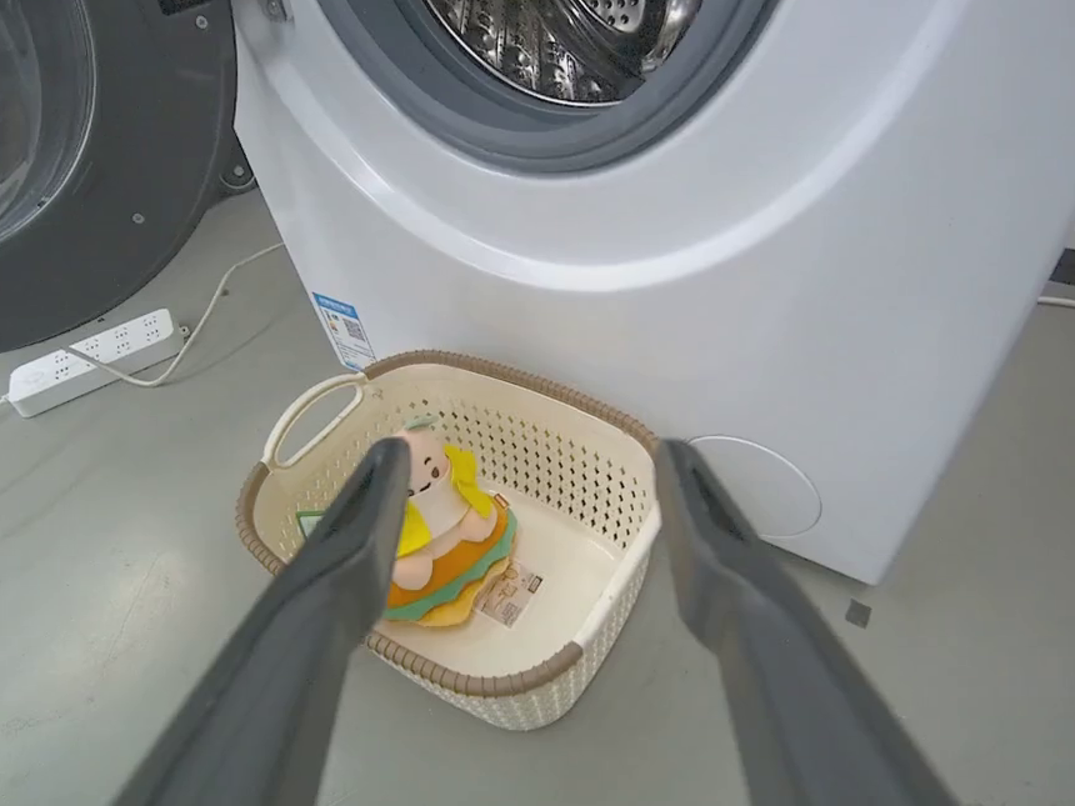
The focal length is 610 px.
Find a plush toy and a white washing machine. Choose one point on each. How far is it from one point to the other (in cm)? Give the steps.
Plush toy: pixel (459, 527), depth ~ 49.3 cm
White washing machine: pixel (698, 193), depth ~ 35.6 cm
Offset across the image ~ 26.7 cm
Depth offset = 49.3 - 35.6 = 13.7 cm
Distance = sqrt(offset across the image**2 + depth offset**2) = sqrt(26.7**2 + 13.7**2) = 30.0 cm
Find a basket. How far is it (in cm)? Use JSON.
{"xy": [564, 452], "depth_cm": 53.1}
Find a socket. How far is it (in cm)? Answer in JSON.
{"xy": [136, 343], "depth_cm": 88.5}
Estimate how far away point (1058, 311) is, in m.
0.689
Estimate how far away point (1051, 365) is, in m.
0.638
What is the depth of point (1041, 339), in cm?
66.6
